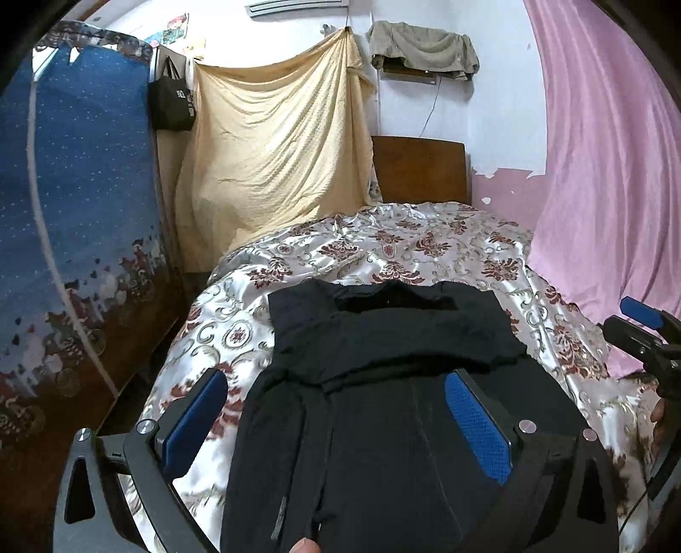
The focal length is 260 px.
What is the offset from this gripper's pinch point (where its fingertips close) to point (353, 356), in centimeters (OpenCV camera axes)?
(2.5, 5.8, 26.3)

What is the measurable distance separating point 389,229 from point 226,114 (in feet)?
3.972

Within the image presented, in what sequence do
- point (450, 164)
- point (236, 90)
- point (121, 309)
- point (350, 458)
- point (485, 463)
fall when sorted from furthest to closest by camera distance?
point (450, 164), point (236, 90), point (121, 309), point (350, 458), point (485, 463)

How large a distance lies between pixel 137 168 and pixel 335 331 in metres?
1.087

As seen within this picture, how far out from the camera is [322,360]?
0.409m

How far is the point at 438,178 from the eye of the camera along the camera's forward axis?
5.405ft

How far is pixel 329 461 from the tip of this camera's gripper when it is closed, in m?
0.202

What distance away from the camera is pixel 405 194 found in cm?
168.9

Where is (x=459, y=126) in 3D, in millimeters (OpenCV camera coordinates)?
(923, -1279, 1510)

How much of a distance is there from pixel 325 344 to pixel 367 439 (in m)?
0.178

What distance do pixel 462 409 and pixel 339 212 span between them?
4.826 feet

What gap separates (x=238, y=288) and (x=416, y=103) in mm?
1797

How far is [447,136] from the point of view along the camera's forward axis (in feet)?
5.085

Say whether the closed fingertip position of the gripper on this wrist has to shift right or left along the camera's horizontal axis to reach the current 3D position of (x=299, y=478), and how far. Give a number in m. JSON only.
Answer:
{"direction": "left", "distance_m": 0.041}

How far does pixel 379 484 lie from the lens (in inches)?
9.04

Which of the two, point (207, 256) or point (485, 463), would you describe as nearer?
point (485, 463)

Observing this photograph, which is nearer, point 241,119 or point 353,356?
point 353,356

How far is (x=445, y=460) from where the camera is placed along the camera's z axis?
24.9 cm

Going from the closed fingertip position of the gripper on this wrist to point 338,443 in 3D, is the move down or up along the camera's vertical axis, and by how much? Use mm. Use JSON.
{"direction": "down", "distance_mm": 145}

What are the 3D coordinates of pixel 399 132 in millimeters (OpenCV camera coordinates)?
(444, -1172, 1563)

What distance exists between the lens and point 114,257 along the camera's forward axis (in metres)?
0.672

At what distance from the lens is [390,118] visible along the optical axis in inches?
59.93

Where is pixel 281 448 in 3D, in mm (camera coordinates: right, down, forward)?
(-68, 185, 276)

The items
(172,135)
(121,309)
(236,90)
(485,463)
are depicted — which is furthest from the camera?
(236,90)

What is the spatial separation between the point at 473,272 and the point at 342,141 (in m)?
1.110

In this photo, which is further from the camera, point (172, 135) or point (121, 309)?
point (172, 135)

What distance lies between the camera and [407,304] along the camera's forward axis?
1.654ft
